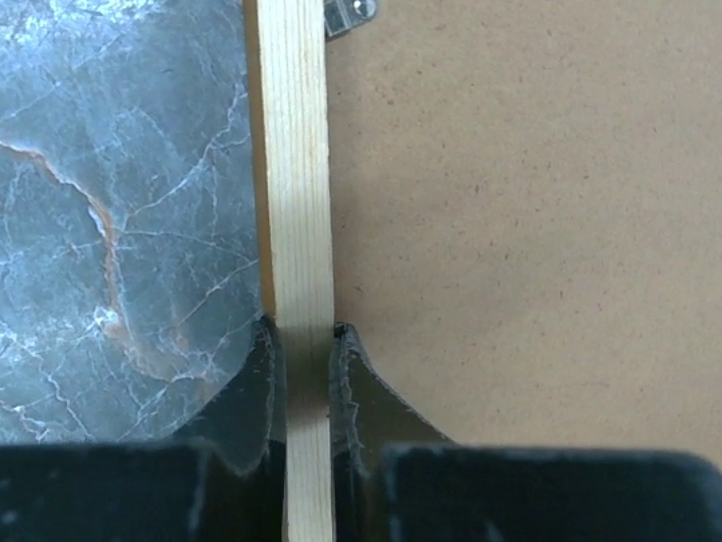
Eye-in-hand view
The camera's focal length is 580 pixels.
The depth of the point at (413, 63) exceeds that of the point at (279, 112) by 2.4 centimetres.
The point at (687, 61) has a depth from the camera of 17.2 centimetres.
Looking at the point at (85, 179) and the point at (678, 54), what sits nearer the lens is the point at (85, 179).
The estimated depth of the point at (419, 301) from the camera is 16.4 centimetres.
